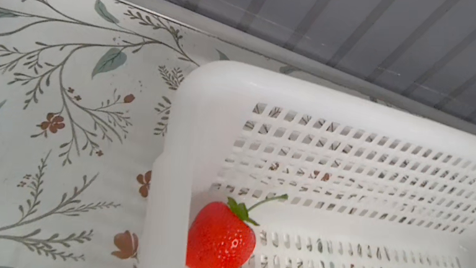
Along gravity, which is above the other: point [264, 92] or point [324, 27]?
point [264, 92]
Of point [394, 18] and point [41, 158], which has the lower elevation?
point [41, 158]
